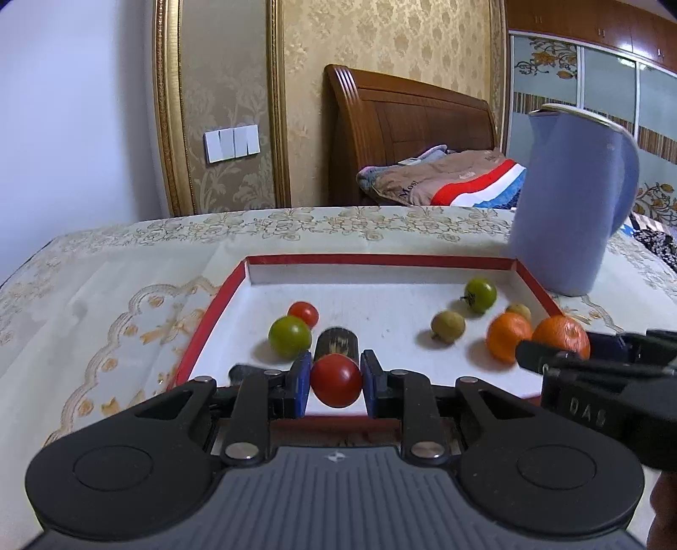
Next, the distance between the surface at x=539, y=119 and the surface at x=392, y=48. No need to be exact. -> Roughly 131 centimeters.
distance the surface at x=128, y=147 and the surface at x=195, y=26
No need to be exact. -> I get 39 centimeters.
Find the distance between the surface at x=130, y=72 and the surface at x=533, y=457. No need to be exact. -> roughly 101 centimeters
At what distance from the camera does the surface at x=128, y=147 appear? No need to be exact. -> Around 69 centimeters.
Distance of the surface at x=539, y=119 from the lens? No need to be exact. -> The depth is 29 centimeters.
Please tell me whether the surface at x=533, y=457 or the surface at x=130, y=72 is farther from the camera. -> The surface at x=130, y=72, by depth.
The surface at x=195, y=26 nearer to the lens than the surface at x=464, y=232? -> nope
At what distance from the camera does the surface at x=392, y=48 appear? No need to be exact. -> The surface at x=392, y=48 sits about 121 centimeters away.
